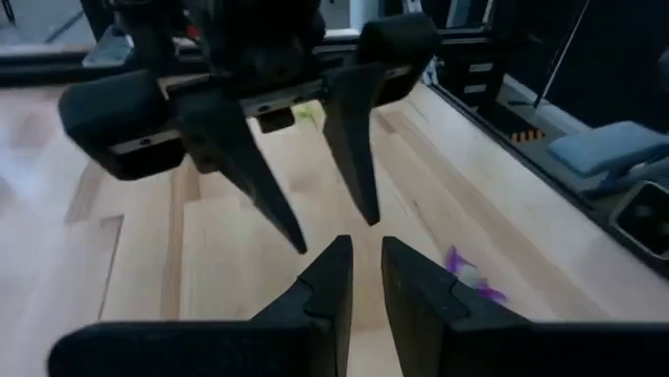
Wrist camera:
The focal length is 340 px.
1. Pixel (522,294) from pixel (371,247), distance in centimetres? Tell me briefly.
The estimated distance from pixel (371,247) to pixel (522,294) is 10.3cm.
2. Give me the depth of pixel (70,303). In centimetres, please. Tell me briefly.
The range from the camera to pixel (70,303) is 20.3cm.
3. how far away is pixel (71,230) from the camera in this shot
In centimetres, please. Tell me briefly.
The z-distance from the camera to pixel (71,230) is 24.7cm.
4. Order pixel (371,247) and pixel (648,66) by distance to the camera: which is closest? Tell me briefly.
Comparing pixel (371,247) with pixel (648,66), the nearer to the camera is pixel (371,247).
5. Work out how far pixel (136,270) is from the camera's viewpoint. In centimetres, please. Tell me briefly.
Along the camera's viewing axis, pixel (136,270) is 22.3cm out.
